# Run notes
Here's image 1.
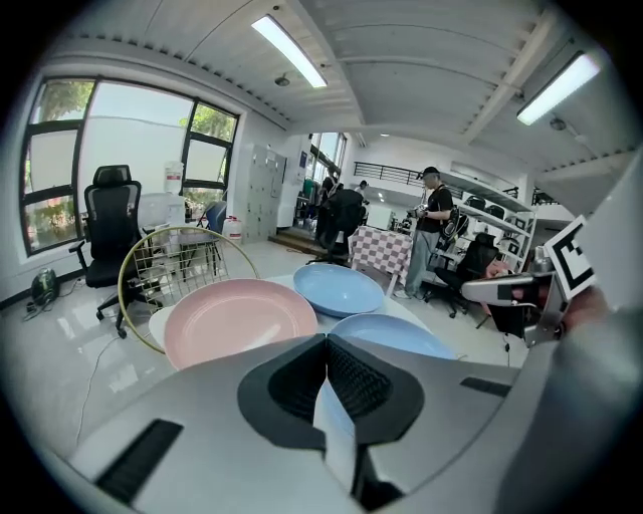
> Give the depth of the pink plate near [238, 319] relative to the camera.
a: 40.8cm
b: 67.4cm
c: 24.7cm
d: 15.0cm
c
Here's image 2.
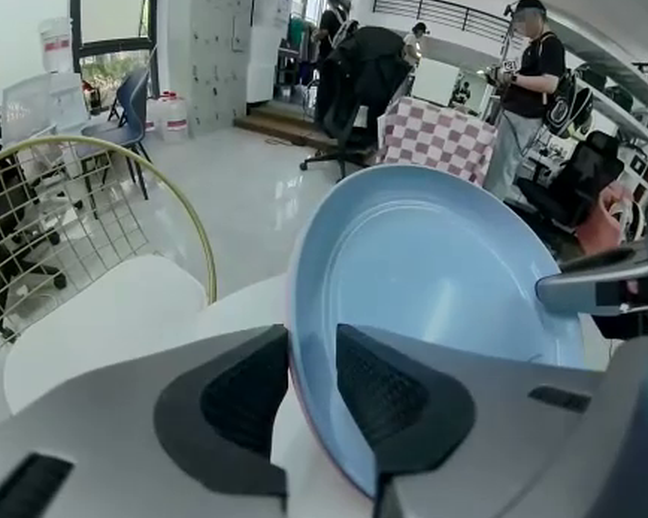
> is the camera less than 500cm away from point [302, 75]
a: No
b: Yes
b
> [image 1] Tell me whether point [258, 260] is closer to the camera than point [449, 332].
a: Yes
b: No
b
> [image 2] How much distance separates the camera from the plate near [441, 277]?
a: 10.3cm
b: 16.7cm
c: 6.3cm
b
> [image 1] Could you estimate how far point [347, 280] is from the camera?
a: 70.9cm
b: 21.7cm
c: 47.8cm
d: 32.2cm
c
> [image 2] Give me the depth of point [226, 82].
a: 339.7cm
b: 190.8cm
b
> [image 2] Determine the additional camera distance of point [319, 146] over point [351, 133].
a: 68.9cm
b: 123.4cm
a
